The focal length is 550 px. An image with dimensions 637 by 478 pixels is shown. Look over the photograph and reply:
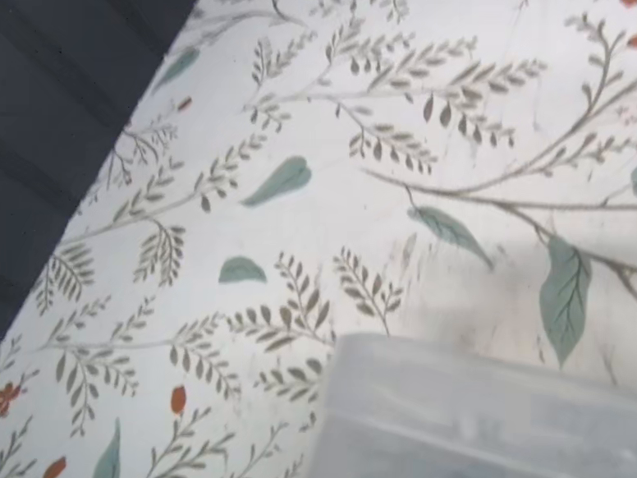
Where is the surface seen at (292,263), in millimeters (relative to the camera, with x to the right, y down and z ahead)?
(-7, 9, 215)

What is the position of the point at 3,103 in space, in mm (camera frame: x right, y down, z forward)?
(-159, -64, 366)

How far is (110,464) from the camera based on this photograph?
8.19 inches

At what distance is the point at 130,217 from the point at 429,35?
0.496ft

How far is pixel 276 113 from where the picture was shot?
0.882ft

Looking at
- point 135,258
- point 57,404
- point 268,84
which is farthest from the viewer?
point 268,84

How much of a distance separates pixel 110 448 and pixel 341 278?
9.7 cm

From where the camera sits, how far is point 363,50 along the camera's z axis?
26.3 centimetres

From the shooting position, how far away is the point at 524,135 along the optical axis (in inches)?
7.52

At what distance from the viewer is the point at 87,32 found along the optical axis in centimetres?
40.2

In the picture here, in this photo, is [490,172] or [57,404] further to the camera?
[57,404]

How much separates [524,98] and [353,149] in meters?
0.07

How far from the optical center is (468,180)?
19.3 centimetres

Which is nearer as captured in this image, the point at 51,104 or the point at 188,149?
the point at 188,149

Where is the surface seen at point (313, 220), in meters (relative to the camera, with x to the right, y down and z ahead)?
(0.001, -0.006, 0.221)

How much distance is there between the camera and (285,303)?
0.21 meters

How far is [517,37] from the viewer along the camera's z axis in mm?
218

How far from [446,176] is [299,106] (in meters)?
0.09

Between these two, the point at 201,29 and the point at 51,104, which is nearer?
the point at 201,29

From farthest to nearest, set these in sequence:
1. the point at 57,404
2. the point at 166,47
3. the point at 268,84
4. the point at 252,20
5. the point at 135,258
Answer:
the point at 166,47 > the point at 252,20 > the point at 268,84 > the point at 135,258 > the point at 57,404

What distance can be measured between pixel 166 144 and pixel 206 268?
0.274ft

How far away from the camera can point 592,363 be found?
0.449 ft
